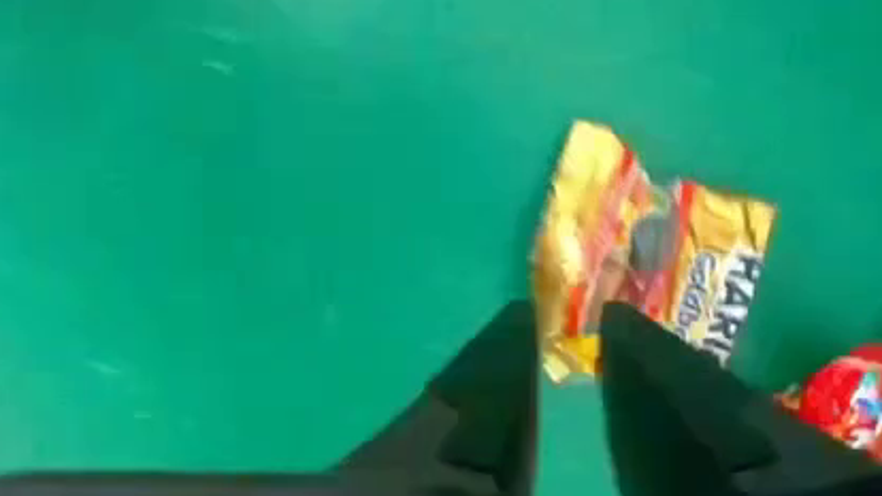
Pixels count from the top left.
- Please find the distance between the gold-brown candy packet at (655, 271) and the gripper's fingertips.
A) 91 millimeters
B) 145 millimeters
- A)
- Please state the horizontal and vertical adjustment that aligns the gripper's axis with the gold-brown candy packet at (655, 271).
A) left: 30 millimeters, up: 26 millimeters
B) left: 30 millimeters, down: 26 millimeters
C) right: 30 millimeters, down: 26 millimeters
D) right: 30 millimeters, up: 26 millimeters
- C)
